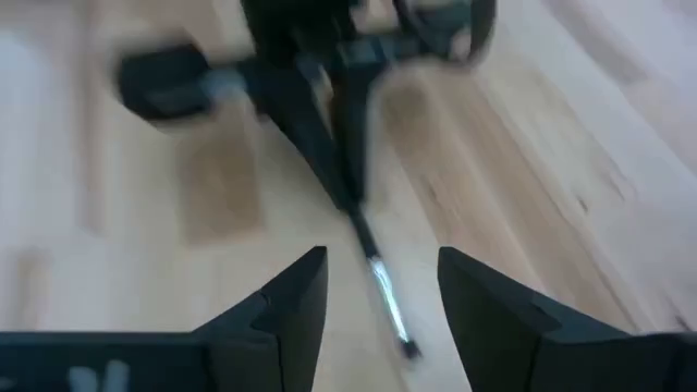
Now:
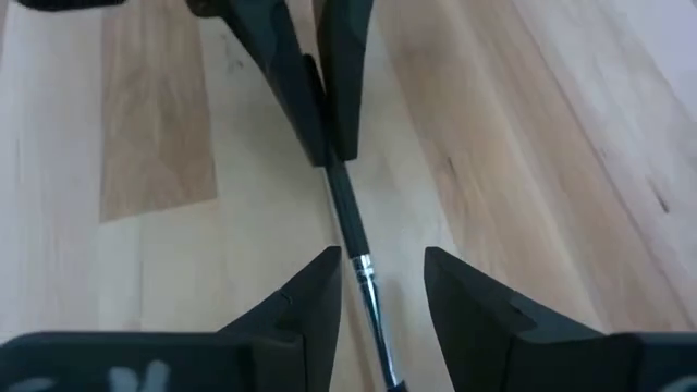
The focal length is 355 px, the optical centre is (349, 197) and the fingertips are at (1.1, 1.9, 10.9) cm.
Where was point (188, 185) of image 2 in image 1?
[244, 221]
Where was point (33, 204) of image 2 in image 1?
[133, 238]
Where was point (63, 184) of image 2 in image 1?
[153, 223]
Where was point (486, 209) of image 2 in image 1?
[461, 223]
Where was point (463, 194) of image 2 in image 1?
[444, 213]
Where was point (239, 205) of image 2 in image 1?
[283, 234]
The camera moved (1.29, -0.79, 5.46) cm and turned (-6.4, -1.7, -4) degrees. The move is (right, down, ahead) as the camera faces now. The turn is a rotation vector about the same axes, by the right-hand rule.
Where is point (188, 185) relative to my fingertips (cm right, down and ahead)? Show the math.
Same point in image 1: (244, 221)
Lens distortion: small
Corrected for the turn = (244, 221) rotated by (6.4, 1.7, 4) degrees = (255, 174)
Parallax in x = 255 - 188 = 67 px
Pixels from centre = 255 - 349 = -94 px
Depth = (focal length · move right - pixels from centre · move ahead) / parallax = (355 · 1.29 - (-94) · 5.46) / 67 = (457.95 - (-513.24)) / 67 = 971.19 / 67 = 14.5 cm
Right of the camera = (x - centre x) · depth / focal length = (188 - 349) · 14.5 / 355 = -6.6 cm
Down from the camera = (y - centre y) · depth / focal length = (185 - 197) · 14.5 / 355 = -0.5 cm
Offset = (right, down, depth) - fingertips = (-6.6, -0.5, 14.5) - (1.1, 1.9, 10.9) = (-7.7, -2.4, 3.6) cm
Between the fingers? no
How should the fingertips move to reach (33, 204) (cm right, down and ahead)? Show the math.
Same point in image 1: (133, 238)
Lens distortion: small
Corrected for the turn = (133, 238) rotated by (6.4, 1.7, 4) degrees = (147, 183)
Parallax in x = 147 - 33 = 114 px
Pixels from centre = 147 - 349 = -202 px
Depth = (focal length · move right - pixels from centre · move ahead) / parallax = (355 · 1.29 - (-202) · 5.46) / 114 = (457.95 - (-1102.92)) / 114 = 1560.87 / 114 = 13.7 cm
Right of the camera ≈ -12.4 cm
Down from the camera ≈ 0.3 cm
Offset = (right, down, depth) - fingertips = (-12.4, 0.3, 13.7) - (1.1, 1.9, 10.9) = (-13.5, -1.6, 2.8) cm
Between the fingers? no
